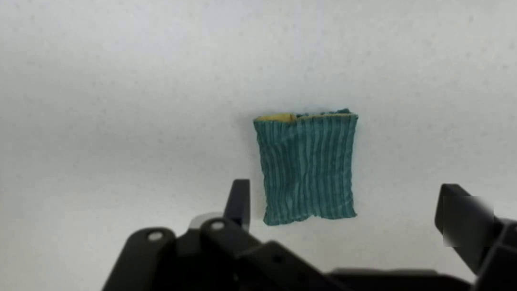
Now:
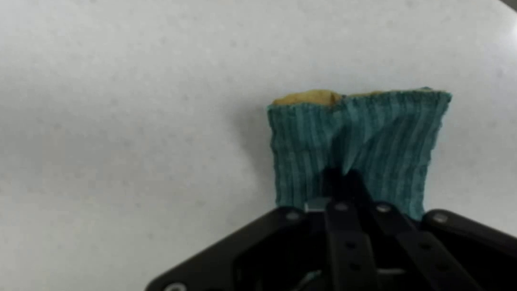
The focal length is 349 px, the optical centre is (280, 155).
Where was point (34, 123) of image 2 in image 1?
[172, 98]
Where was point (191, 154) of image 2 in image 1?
[270, 103]
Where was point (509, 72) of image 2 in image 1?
[479, 16]
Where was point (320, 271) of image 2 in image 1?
on the gripper
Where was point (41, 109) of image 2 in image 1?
[174, 89]
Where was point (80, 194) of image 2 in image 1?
[207, 136]
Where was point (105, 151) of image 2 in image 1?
[218, 109]
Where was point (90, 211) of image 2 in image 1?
[215, 145]
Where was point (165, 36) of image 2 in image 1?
[242, 30]
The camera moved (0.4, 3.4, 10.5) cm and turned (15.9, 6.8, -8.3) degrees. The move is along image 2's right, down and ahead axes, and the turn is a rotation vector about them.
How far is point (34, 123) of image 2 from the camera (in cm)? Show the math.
Match in image 1: (172, 98)
Lens distortion: small
Corrected for the turn = (172, 98) rotated by (-15.9, -6.8, 8.3) degrees = (129, 176)
Disparity in x = 129 - 34 = 95 px
Pixels from centre = 129 - 280 = -151 px
Depth = (focal length · move right - pixels from centre · move ahead) / disparity = (349 · 0.4 - (-151) · 10.5) / 95 = (139.6 - (-1585.5)) / 95 = 1725.1 / 95 = 18.2 cm
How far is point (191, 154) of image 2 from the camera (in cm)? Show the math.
Match in image 1: (270, 103)
Lens distortion: small
Corrected for the turn = (270, 103) rotated by (-15.9, -6.8, 8.3) degrees = (229, 196)
Disparity in y = 196 - 154 = 42 px
Pixels from centre = 196 - 155 = 41 px
Depth = (focal length · move down - pixels from centre · move ahead) / disparity = (349 · 3.4 - 41 · 10.5) / 42 = (1186.6 - 430.5) / 42 = 756.1 / 42 = 18.0 cm
